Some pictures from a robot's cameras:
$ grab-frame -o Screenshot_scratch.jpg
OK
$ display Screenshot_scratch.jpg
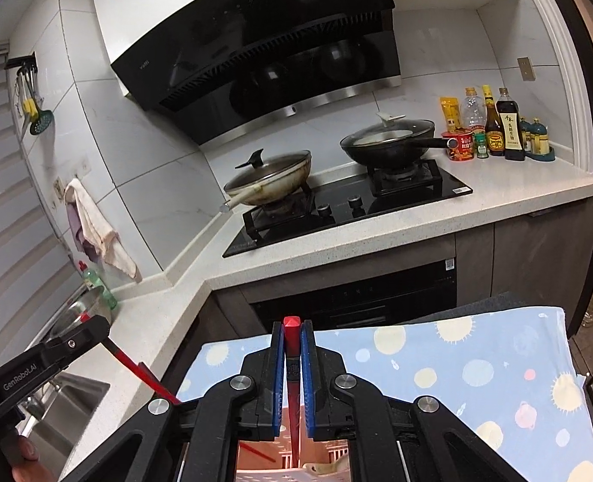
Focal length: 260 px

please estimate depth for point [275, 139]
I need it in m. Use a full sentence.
Point [275, 139] appears at a camera distance of 1.088 m.

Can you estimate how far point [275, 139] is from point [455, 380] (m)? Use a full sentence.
The 3D distance between point [455, 380] and point [275, 139] comes to 1.066 m.

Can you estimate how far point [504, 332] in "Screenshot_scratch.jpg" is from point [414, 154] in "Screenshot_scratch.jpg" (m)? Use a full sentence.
The actual distance between point [414, 154] in "Screenshot_scratch.jpg" and point [504, 332] in "Screenshot_scratch.jpg" is close to 0.571 m.

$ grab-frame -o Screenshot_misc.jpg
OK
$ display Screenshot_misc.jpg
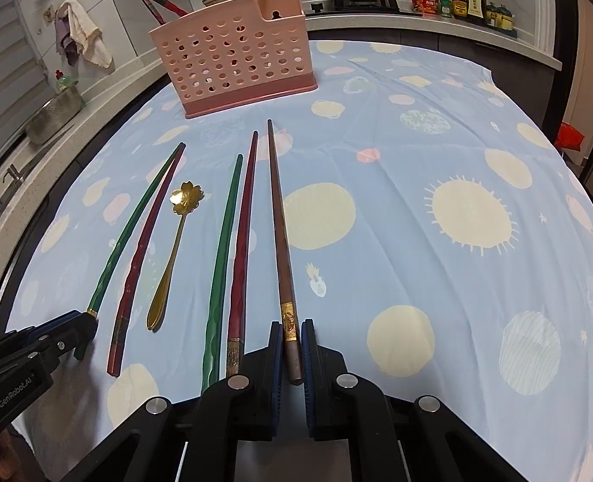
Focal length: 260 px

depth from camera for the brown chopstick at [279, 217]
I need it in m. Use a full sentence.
Relative to the camera, the brown chopstick at [279, 217] sits at a depth of 0.170 m.

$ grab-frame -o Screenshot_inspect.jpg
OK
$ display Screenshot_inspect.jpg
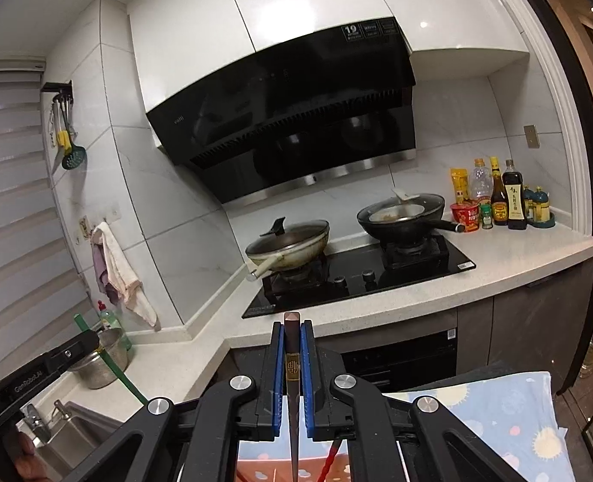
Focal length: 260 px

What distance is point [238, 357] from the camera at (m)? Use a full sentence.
Measured from the camera, point [238, 357] is 0.761 m away.

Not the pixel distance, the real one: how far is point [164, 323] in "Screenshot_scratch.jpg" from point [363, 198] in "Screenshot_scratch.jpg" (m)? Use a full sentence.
The actual distance between point [164, 323] in "Screenshot_scratch.jpg" and point [363, 198] in "Screenshot_scratch.jpg" is close to 0.667 m.

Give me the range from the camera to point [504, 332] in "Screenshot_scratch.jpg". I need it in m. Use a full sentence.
Point [504, 332] in "Screenshot_scratch.jpg" sits 0.298 m from the camera.

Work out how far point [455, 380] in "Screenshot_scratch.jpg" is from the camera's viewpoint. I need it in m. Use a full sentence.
Point [455, 380] in "Screenshot_scratch.jpg" sits 0.281 m from the camera.

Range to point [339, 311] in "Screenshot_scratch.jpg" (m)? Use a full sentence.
Point [339, 311] in "Screenshot_scratch.jpg" is at a depth of 0.727 m.

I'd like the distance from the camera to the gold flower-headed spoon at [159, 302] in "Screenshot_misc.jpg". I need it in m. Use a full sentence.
Looking through the camera, the gold flower-headed spoon at [159, 302] in "Screenshot_misc.jpg" is about 0.146 m away.

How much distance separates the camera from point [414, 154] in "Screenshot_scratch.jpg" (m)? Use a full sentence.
The camera sees point [414, 154] in "Screenshot_scratch.jpg" at a depth of 0.709 m.

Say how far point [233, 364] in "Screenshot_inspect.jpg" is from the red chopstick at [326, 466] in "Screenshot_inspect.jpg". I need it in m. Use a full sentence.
The distance of point [233, 364] in "Screenshot_inspect.jpg" from the red chopstick at [326, 466] in "Screenshot_inspect.jpg" is about 0.605 m.

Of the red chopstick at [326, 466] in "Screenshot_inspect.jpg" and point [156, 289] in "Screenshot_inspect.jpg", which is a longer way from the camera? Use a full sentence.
Comparing how far the red chopstick at [326, 466] in "Screenshot_inspect.jpg" and point [156, 289] in "Screenshot_inspect.jpg" are from the camera, the farther is point [156, 289] in "Screenshot_inspect.jpg".

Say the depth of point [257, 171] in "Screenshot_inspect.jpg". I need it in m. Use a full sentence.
Point [257, 171] in "Screenshot_inspect.jpg" has a depth from the camera of 1.071 m.

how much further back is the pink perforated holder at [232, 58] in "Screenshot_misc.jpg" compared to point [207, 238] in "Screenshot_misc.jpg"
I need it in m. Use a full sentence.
From the viewpoint, the pink perforated holder at [232, 58] in "Screenshot_misc.jpg" is farther than point [207, 238] in "Screenshot_misc.jpg" by approximately 0.088 m.

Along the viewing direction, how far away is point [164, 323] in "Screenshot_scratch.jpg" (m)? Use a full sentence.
Point [164, 323] in "Screenshot_scratch.jpg" is at a depth of 0.583 m.

